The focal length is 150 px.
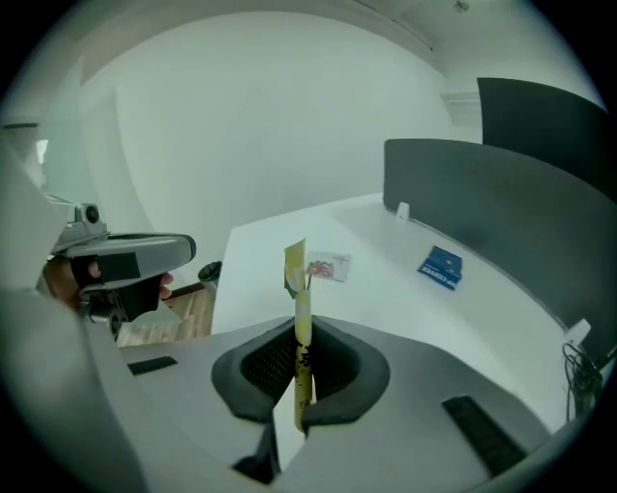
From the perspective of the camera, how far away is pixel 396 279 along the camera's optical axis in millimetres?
244

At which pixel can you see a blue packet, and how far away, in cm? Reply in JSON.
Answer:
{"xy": [441, 268], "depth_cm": 23.6}

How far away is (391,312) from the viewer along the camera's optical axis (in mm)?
193

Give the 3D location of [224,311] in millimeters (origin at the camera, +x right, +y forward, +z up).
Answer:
(-153, 235, -127)

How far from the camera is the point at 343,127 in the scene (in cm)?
110.3

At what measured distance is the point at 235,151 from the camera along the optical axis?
0.952 metres

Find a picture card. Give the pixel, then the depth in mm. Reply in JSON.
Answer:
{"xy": [326, 268], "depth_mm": 298}

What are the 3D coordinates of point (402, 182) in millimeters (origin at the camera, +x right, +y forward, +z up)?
(306, 395, 195)

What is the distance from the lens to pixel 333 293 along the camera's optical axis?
0.245m

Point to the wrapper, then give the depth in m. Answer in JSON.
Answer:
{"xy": [301, 327], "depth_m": 0.085}

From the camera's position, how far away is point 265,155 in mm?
1039

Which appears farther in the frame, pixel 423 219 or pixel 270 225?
pixel 270 225

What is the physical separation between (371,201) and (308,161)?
0.803m

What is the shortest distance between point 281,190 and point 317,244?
3.214 feet

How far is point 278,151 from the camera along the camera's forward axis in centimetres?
105.5

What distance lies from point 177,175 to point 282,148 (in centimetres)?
88.1

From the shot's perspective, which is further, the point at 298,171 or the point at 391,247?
the point at 298,171

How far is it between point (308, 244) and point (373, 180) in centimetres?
146.4

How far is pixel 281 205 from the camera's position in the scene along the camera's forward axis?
1.271m

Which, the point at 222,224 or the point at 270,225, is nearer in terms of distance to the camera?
the point at 270,225
